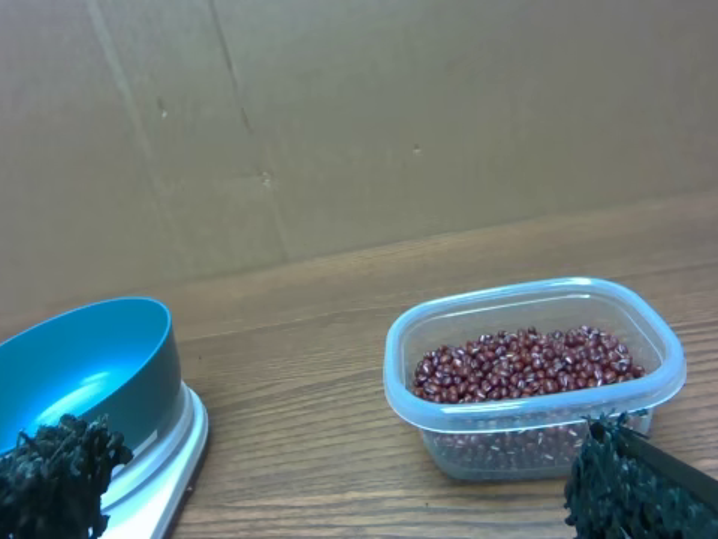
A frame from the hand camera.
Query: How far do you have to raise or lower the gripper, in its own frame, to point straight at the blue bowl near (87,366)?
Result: 17.0 centimeters down.
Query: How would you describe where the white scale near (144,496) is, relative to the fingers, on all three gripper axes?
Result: 13.1 centimeters left, 19.0 centimeters down and 14.6 centimeters forward.
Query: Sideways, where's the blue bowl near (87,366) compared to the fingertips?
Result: 21.8 centimeters left.
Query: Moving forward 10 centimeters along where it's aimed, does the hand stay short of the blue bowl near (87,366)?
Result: Yes.
